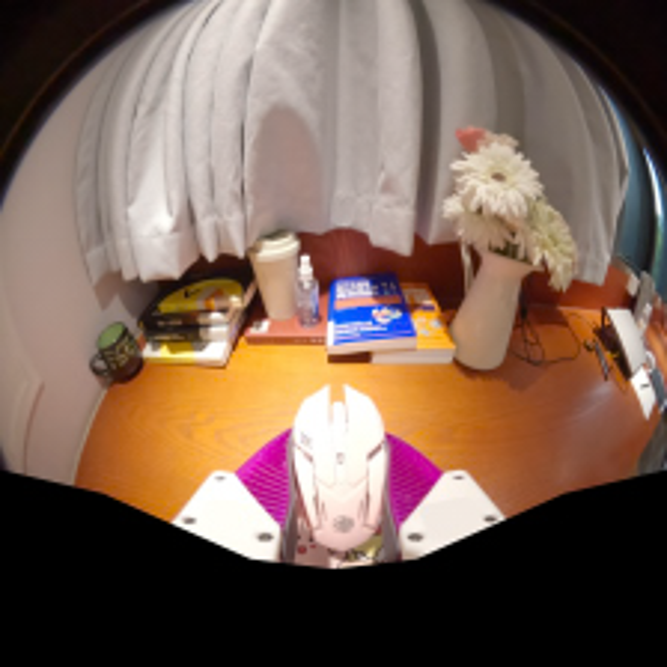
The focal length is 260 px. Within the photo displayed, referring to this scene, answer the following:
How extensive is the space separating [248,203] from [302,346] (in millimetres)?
268

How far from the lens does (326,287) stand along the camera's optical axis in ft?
1.911

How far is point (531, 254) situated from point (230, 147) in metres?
0.407

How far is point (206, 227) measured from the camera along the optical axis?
31.9 centimetres

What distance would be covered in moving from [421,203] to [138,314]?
66.4cm

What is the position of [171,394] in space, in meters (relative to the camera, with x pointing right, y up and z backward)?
(-0.292, -0.111, -0.391)

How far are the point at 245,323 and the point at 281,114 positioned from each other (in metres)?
0.403

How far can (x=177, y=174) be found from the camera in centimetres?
24.9

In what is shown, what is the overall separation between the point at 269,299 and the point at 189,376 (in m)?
0.211

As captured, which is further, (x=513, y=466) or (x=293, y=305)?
(x=293, y=305)

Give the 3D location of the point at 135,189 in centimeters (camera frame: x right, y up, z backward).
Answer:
(-29.6, 21.4, -25.0)

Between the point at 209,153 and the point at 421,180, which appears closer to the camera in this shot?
the point at 209,153

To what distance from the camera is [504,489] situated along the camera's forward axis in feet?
0.812

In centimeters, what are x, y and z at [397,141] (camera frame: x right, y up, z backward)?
(8.3, 25.0, -26.5)

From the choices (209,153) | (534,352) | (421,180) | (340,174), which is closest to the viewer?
(209,153)

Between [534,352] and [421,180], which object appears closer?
[421,180]

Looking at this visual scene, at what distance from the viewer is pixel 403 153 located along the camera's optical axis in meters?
0.271

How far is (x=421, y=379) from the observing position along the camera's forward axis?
0.412 m

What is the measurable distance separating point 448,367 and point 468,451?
0.164 m

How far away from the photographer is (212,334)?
44.4cm

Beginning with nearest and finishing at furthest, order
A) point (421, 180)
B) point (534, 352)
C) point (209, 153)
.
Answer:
point (209, 153) → point (421, 180) → point (534, 352)

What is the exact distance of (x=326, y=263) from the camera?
0.551m

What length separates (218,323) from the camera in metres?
0.443
